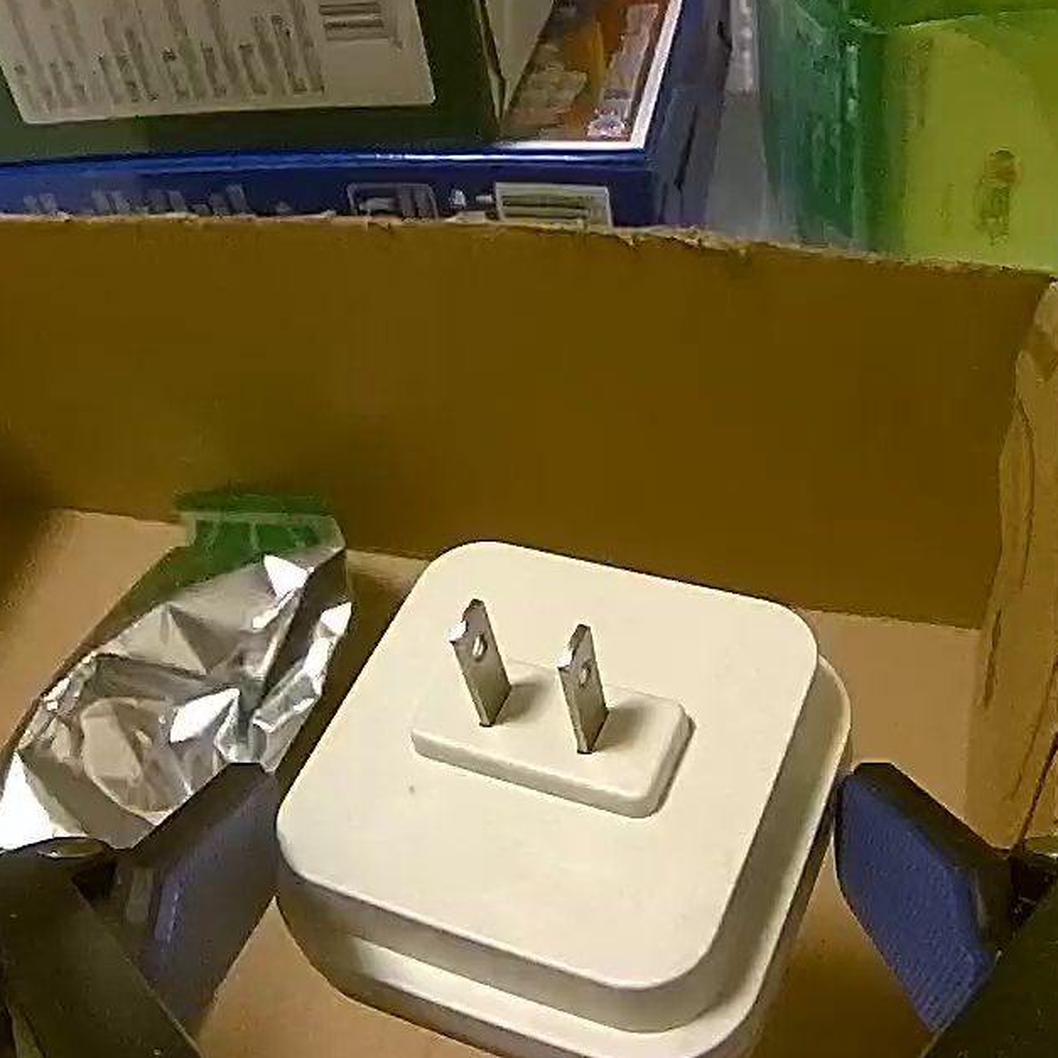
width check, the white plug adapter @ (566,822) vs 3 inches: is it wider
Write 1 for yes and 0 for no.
0
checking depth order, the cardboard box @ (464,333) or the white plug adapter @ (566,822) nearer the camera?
The white plug adapter.
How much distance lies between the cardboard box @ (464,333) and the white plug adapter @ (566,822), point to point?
7.6 inches.
